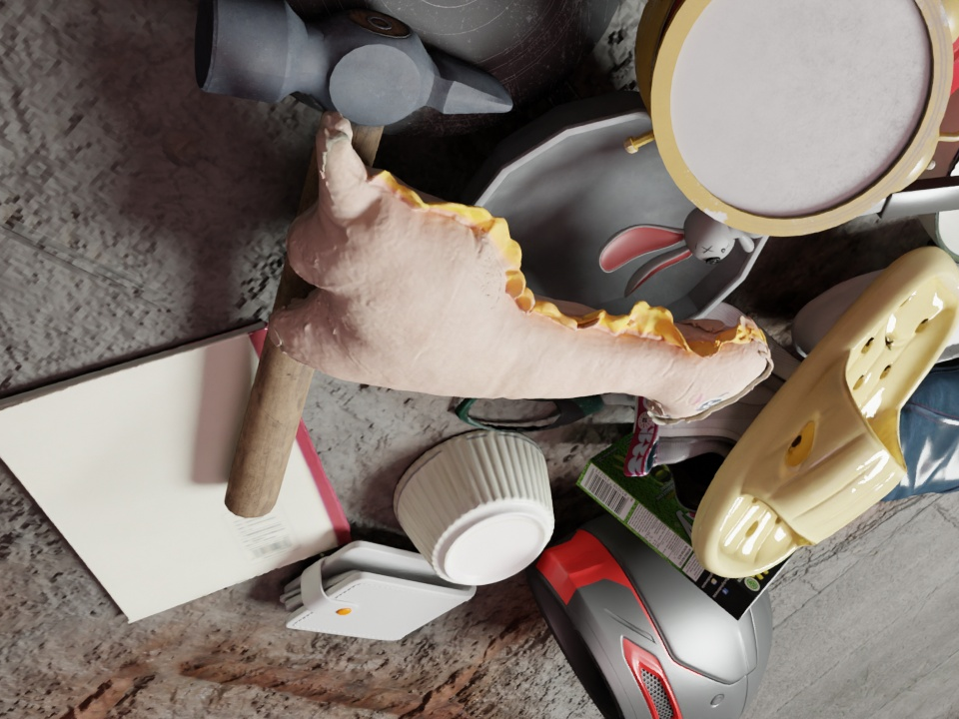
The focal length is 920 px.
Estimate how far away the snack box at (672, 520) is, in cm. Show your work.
Opposite edges: (596, 454), (763, 594)
Real span ~ 15.8 cm
Span in pixels = sqrt((763 - 596)**2 + (594 - 454)**2) = 218 px
Depth = focal length * real span / span in pixels = 920 * 15.8 / 218 = 66.7 cm
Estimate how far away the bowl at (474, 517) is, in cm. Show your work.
Opposite edges: (393, 508), (553, 508)
Real span ~ 11.4 cm
Span in pixels = 553 - 393 = 160 px
Depth = focal length * real span / span in pixels = 920 * 11.4 / 160 = 65.5 cm
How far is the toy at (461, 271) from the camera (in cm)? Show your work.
Opposite edges: (314, 151), (766, 376)
Real span ~ 24.4 cm
Span in pixels = sqrt((766 - 314)**2 + (376 - 151)**2) = 505 px
Depth = focal length * real span / span in pixels = 920 * 24.4 / 505 = 44.5 cm
